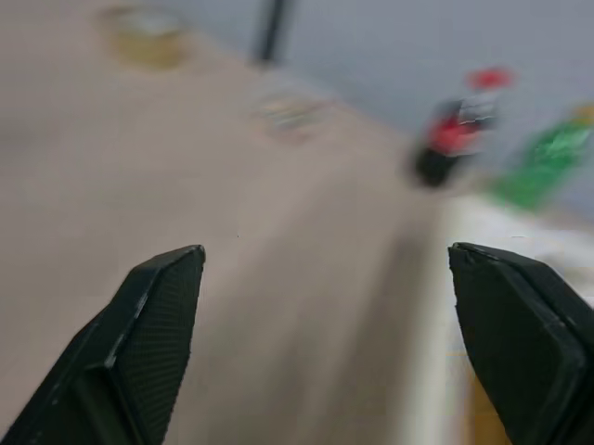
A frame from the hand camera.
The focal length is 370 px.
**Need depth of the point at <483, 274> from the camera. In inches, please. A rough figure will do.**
3 inches

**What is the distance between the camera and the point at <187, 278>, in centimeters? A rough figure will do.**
9 centimeters

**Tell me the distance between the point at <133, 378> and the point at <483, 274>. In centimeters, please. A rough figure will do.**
7 centimeters

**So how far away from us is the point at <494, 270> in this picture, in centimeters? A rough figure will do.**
8 centimeters

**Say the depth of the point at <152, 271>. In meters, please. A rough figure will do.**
0.08 meters

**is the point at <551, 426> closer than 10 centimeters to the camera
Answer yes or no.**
yes

